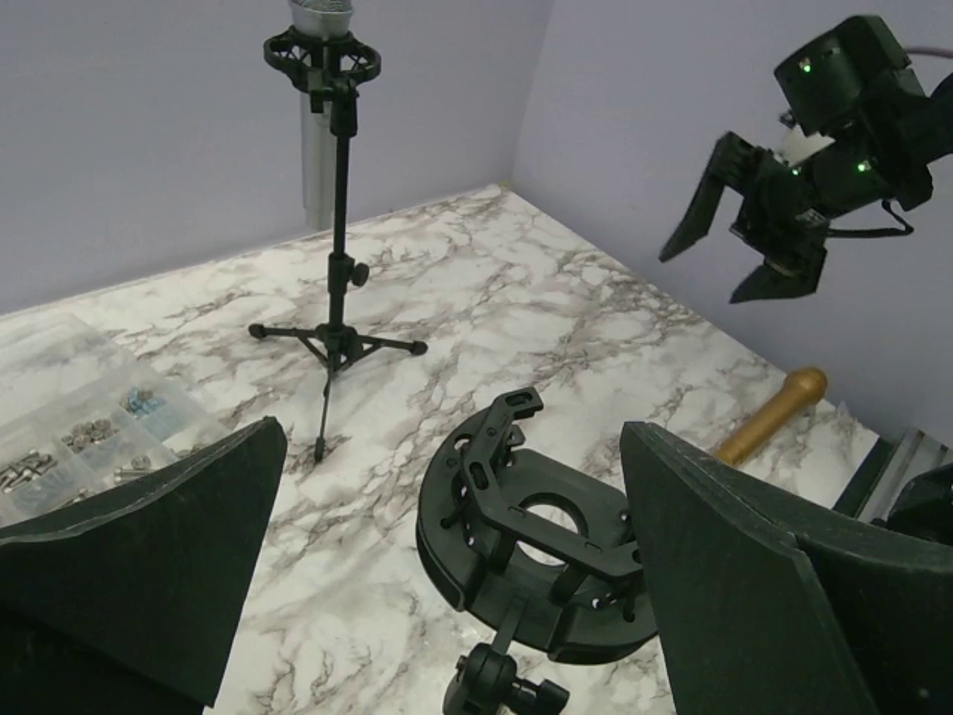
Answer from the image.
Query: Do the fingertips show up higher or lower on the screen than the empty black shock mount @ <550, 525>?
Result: The fingertips are higher in the frame.
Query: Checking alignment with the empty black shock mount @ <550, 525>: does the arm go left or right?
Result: It's right for the empty black shock mount @ <550, 525>.
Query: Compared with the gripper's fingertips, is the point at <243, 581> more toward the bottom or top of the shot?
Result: The point at <243, 581> is nearer the bottom of the shot than the gripper's fingertips.
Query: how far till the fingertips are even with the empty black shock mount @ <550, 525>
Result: Around 0.2 in to go.
